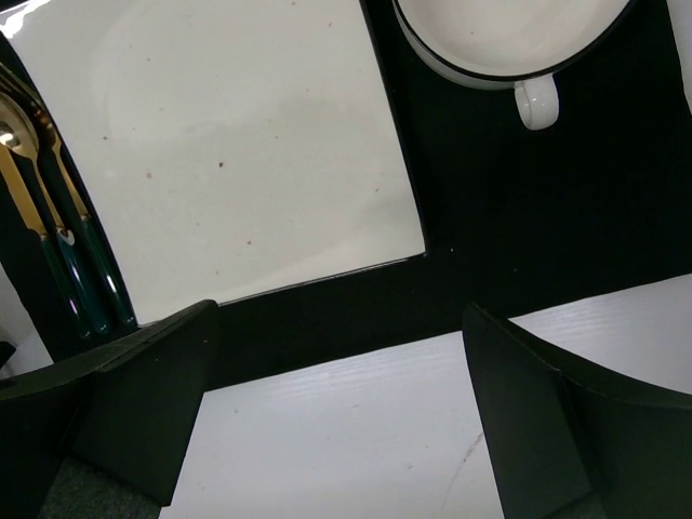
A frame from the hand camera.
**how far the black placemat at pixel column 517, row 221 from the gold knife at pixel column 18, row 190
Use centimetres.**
34.9 cm

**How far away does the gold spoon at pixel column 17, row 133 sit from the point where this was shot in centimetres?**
28.5 cm

